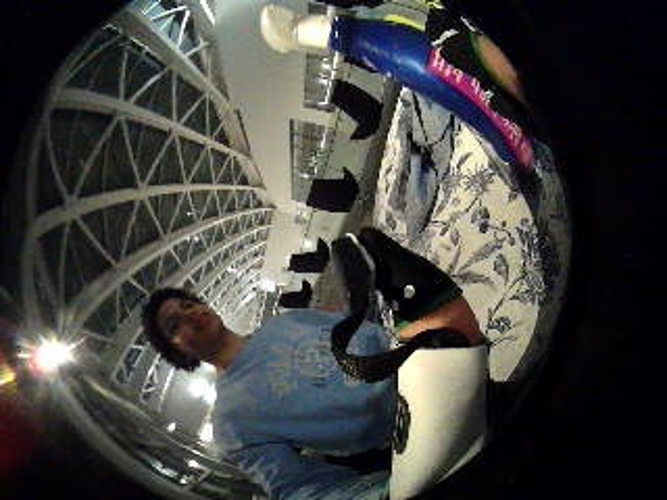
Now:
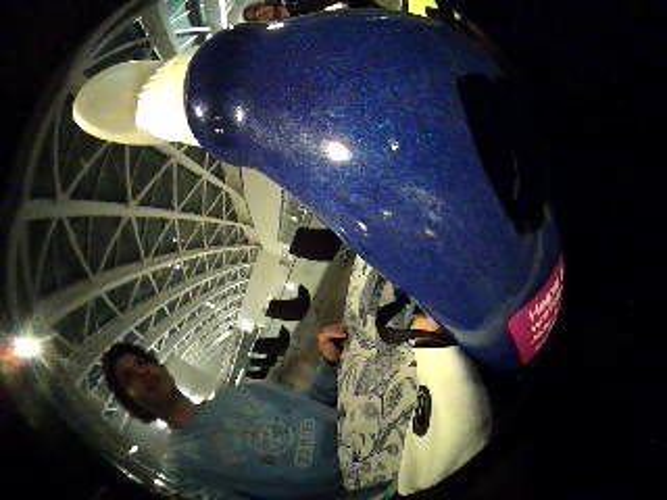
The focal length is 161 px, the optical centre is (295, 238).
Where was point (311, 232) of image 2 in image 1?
[327, 182]
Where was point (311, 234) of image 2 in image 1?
[327, 184]
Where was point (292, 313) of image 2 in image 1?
[313, 266]
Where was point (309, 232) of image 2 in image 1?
[325, 182]
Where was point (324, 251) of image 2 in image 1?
[341, 200]
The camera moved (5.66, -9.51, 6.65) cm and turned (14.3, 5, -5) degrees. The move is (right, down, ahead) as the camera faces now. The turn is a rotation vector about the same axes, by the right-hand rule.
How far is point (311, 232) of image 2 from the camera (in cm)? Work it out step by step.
Same point in image 1: (327, 182)
Lens distortion: small
With the camera's turn undone = (327, 182) rotated by (-14.3, -5, 5) degrees = (314, 227)
Shift in y = 227 − 232 = -5 px, too small to triangulate
Estimated depth ≈ 243.3 cm
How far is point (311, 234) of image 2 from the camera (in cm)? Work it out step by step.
Same point in image 1: (327, 184)
Lens distortion: small
With the camera's turn undone = (327, 184) rotated by (-14.3, -5, 5) degrees = (314, 229)
Shift in y = 229 − 234 = -5 px, too small to triangulate
Estimated depth ≈ 243.4 cm
